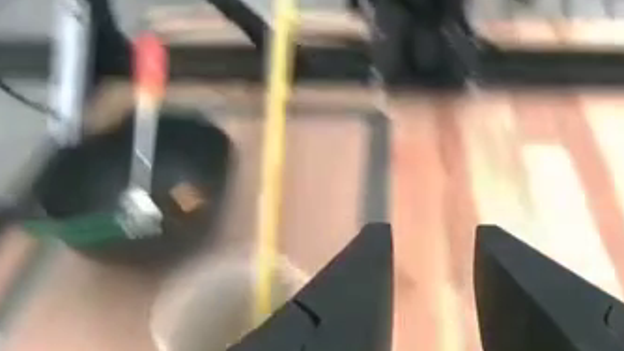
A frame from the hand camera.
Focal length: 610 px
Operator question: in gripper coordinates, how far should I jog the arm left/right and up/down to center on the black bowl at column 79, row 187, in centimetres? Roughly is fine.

25 cm left, 15 cm down.

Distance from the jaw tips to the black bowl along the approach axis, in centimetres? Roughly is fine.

Roughly 34 cm.

